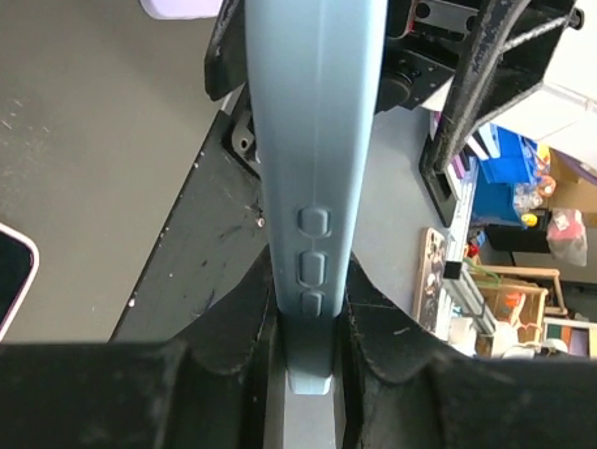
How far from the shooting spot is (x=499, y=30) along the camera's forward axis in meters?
0.126

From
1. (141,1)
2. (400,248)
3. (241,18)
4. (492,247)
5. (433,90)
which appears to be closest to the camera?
(241,18)

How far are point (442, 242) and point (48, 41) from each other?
601 millimetres

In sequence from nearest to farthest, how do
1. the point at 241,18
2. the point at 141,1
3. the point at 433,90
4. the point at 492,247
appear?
1. the point at 241,18
2. the point at 141,1
3. the point at 433,90
4. the point at 492,247

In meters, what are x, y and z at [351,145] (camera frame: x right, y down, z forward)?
(0.006, -0.010, 0.062)

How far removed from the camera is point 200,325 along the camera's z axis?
3.49 inches

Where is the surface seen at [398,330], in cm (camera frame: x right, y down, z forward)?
(1.6, 1.7, 8.5)

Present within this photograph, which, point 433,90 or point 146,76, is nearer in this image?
point 146,76

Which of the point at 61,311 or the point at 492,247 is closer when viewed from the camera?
the point at 61,311

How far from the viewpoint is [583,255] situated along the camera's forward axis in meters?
3.898

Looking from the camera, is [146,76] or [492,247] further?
[492,247]

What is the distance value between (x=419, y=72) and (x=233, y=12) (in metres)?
0.225

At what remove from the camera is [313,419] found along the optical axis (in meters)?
0.493

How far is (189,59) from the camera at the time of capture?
0.346 metres

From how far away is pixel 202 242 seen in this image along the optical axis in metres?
0.363

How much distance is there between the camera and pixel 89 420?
32 mm

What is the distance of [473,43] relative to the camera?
0.416 ft

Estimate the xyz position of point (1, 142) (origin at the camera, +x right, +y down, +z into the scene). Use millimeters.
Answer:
(-146, -40, 249)

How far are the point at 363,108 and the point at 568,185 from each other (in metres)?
4.294

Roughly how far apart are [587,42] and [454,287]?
1.785 feet

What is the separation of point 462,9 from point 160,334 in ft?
0.857

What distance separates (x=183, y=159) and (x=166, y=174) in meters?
0.018

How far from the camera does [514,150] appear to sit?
2.825 feet
